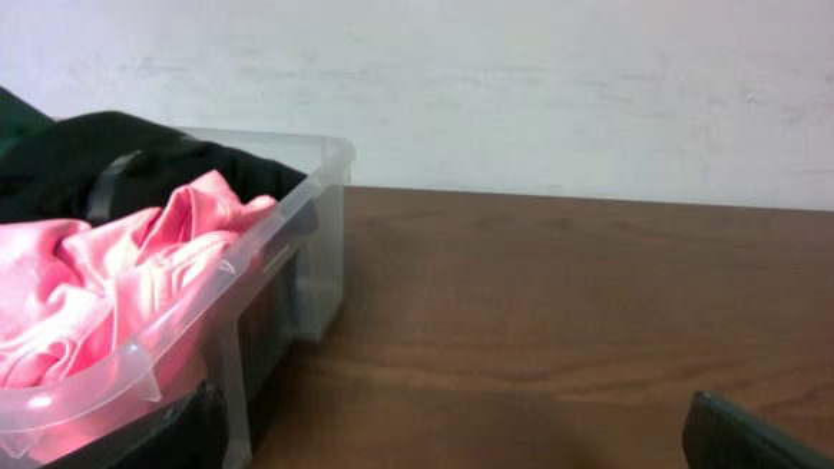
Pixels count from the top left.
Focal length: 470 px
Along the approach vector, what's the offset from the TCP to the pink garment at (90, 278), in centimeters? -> 13.5 centimeters
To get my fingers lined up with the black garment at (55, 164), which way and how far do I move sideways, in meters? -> 0.252 meters left
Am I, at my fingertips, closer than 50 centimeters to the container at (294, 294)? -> yes
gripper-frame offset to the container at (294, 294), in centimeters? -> 11.5 centimeters left, 9.1 centimeters down, 21.7 centimeters forward
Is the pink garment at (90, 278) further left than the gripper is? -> yes
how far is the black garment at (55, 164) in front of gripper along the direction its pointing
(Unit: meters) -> 0.213 meters
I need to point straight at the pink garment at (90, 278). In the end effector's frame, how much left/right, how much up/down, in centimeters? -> 18.5 centimeters left, 3.6 centimeters down
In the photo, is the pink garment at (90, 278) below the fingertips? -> no
